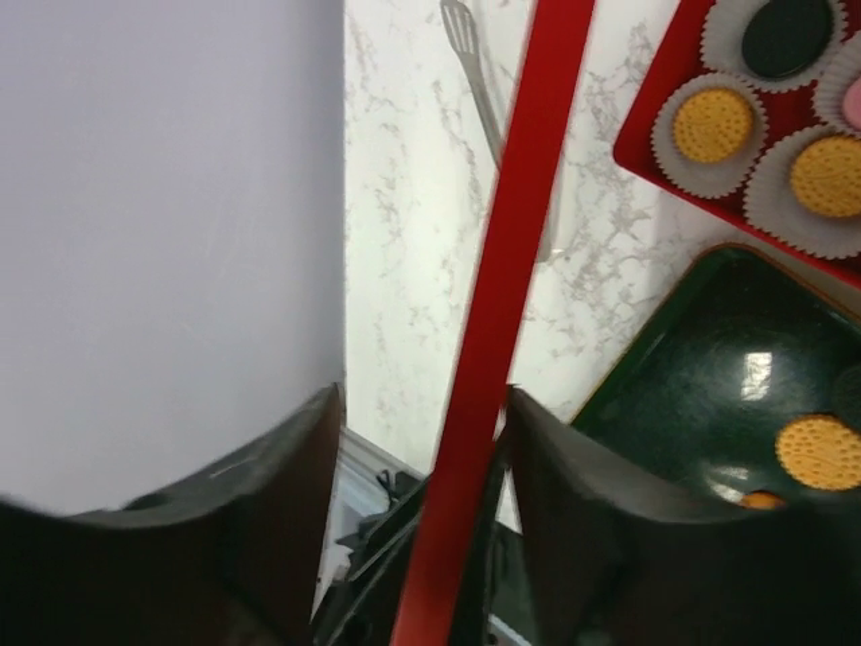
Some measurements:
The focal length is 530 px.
Question: Tell me: left or right, which way does the tray at column 677, row 66 have to move in this photo to be in line with the gripper? Answer in JSON.
Answer: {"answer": "left"}

Question: In which horizontal direction in the image should the gripper be moved to increase its clearance from the orange cookie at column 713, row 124? Answer in JSON.
Answer: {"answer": "left"}

